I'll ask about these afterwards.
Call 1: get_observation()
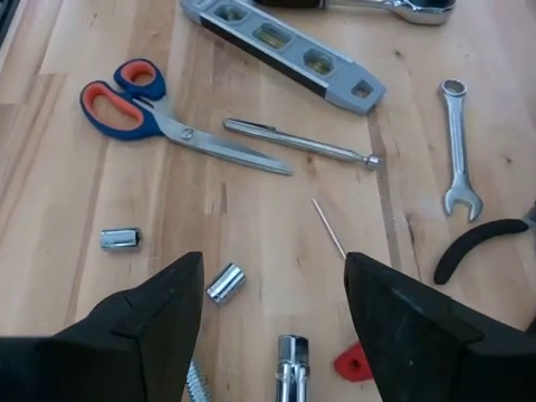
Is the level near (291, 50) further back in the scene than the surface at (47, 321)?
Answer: Yes
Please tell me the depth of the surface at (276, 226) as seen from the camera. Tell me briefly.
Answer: Its depth is about 27.0 cm.
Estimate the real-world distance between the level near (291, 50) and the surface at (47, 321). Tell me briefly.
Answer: Approximately 29.3 cm.
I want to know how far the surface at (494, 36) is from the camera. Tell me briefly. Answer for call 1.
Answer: That's 35.1 cm.
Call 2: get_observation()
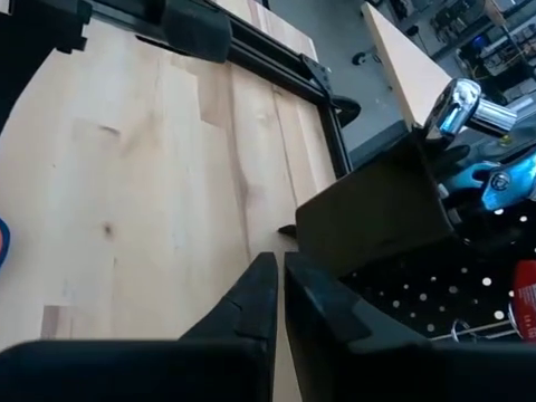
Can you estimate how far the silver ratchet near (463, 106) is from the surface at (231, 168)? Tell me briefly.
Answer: Roughly 22.4 cm in a straight line.
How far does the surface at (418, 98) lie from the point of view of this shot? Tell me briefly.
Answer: Somewhere near 112.8 cm.
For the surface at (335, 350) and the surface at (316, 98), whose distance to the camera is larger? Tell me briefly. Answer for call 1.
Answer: It would be the surface at (316, 98).
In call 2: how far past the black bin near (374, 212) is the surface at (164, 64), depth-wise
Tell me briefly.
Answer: Something like 10.8 cm.
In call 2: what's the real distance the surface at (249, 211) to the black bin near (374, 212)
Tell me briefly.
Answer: I get 14.2 cm.
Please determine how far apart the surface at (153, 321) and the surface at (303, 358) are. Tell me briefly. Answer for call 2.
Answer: ~21.6 cm
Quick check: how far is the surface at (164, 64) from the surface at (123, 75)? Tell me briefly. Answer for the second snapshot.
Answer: Somewhere around 6.2 cm.
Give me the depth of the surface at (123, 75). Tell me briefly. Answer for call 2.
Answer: It's about 34.2 cm away.
